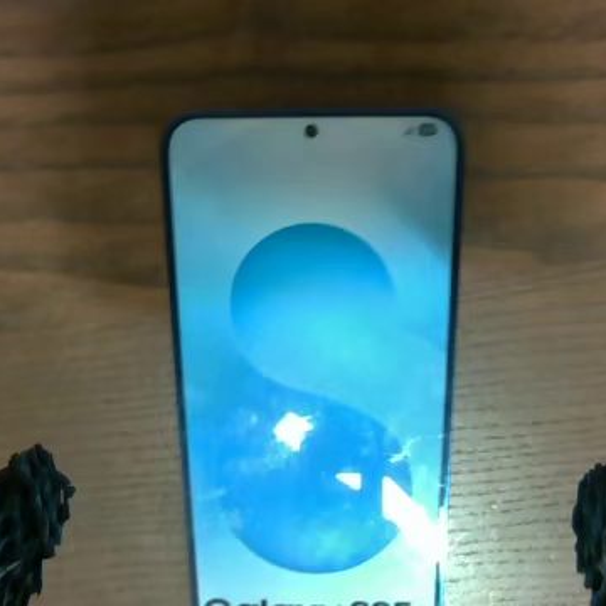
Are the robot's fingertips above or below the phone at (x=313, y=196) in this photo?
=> In the photo, the robot's fingertips are below the phone at (x=313, y=196).
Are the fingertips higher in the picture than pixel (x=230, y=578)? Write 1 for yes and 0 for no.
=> 1.
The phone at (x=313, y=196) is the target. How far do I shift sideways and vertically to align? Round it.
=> Move 0 cm to the left and 4 cm up.
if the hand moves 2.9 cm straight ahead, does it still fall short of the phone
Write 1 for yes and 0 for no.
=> 1
